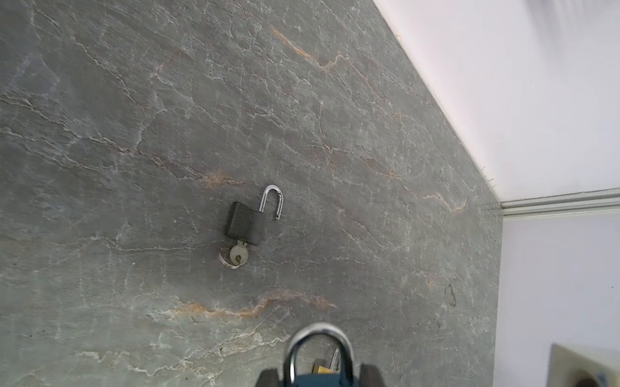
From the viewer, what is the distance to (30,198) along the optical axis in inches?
7.29

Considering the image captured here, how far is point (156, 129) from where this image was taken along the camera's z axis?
0.787 feet

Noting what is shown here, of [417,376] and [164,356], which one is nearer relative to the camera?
[164,356]

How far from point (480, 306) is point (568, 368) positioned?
60.8 cm

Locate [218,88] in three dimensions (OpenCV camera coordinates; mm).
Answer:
(-81, -87, 280)

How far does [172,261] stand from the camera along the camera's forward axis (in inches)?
9.15

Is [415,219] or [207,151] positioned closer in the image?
[207,151]

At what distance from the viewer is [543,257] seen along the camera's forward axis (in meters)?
0.699

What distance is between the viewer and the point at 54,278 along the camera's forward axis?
18.6cm

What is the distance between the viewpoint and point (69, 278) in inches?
7.51

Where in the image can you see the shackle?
(319, 337)

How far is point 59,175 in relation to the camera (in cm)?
19.6

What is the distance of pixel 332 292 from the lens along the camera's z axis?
34.0 centimetres

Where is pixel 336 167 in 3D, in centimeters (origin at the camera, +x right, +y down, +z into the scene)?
(3.2, -2.8, 37.2)

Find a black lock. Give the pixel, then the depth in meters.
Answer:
[245,225], 0.266 meters

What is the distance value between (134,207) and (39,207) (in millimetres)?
51

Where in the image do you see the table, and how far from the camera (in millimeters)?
(57,132), 199 millimeters

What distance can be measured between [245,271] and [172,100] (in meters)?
0.145

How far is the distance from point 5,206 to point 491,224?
0.802 meters

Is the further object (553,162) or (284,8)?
(553,162)
